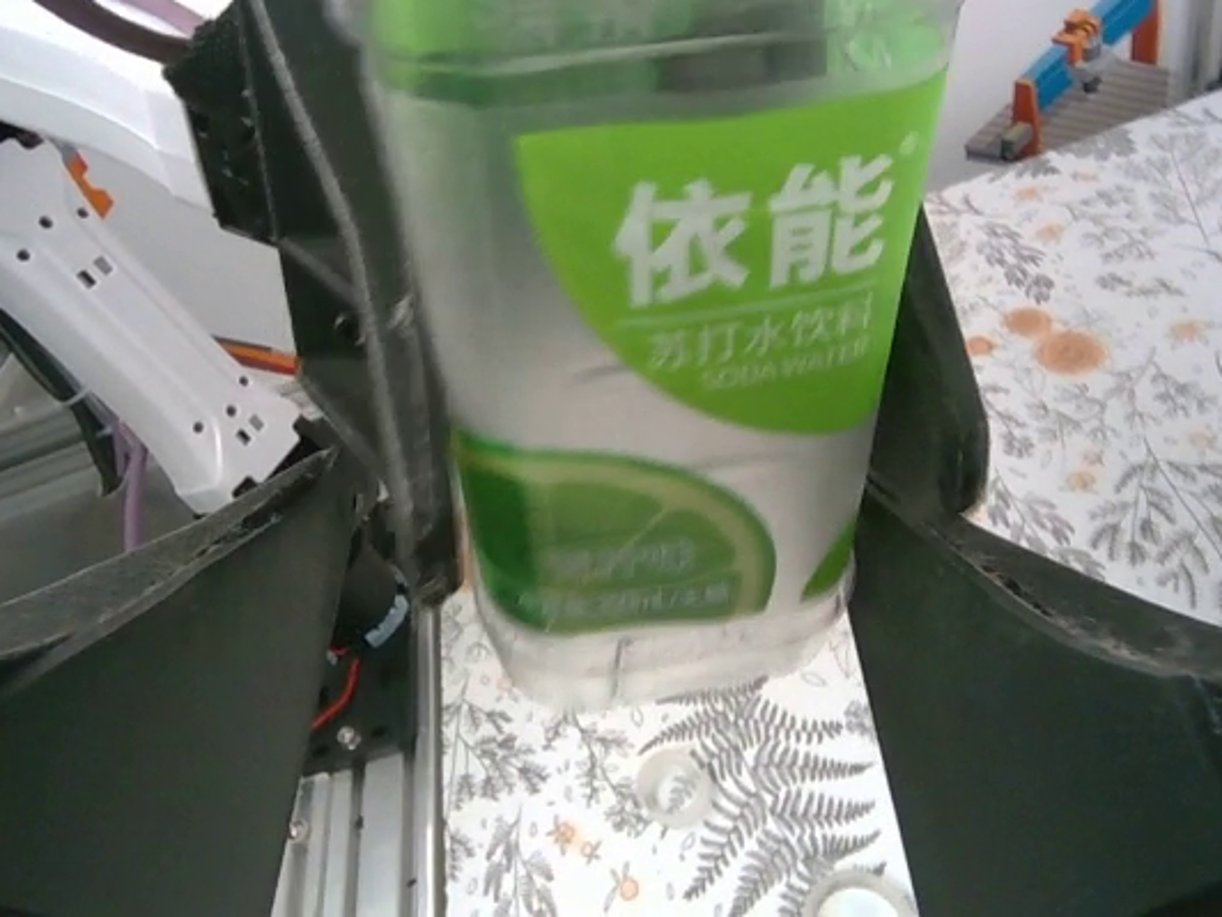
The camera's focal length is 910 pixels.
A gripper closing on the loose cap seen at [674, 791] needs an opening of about 3.4 cm.
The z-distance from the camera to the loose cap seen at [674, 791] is 43.2 cm.
